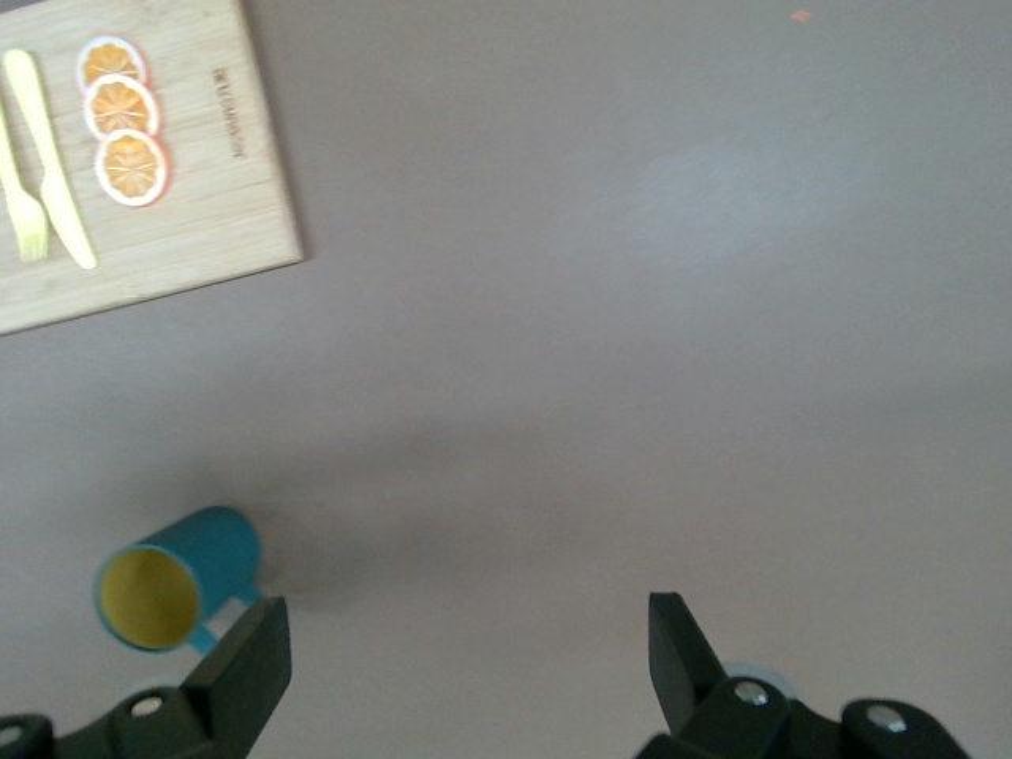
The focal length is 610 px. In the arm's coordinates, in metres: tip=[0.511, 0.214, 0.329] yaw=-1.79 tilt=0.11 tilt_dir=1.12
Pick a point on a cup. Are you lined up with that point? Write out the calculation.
Cup: at (163, 585)
Going straight down, the gripper lands at: (536, 418)
Gap right in the picture ≈ -0.304 m
Gap up in the picture ≈ -0.132 m
Picture right, in the arm's axes = (cos(yaw), sin(yaw)) = (cos(-1.79), sin(-1.79)) = (-0.217, -0.976)
Picture up, in the arm's axes = (-sin(yaw), cos(yaw)) = (0.976, -0.217)
Move = gap right × picture right + gap up × picture up = -0.304 × (-0.217, -0.976) + (-0.132) × (0.976, -0.217) = (-0.063, 0.325) m
Target = tip + move = (0.511, 0.214) + (-0.063, 0.325) = (0.448, 0.539) m
Length of the move = √((-0.063)² + 0.325²) = 0.331 m
Lined up (within 0.02 m)? 0.331 ≥ 0.02, so no
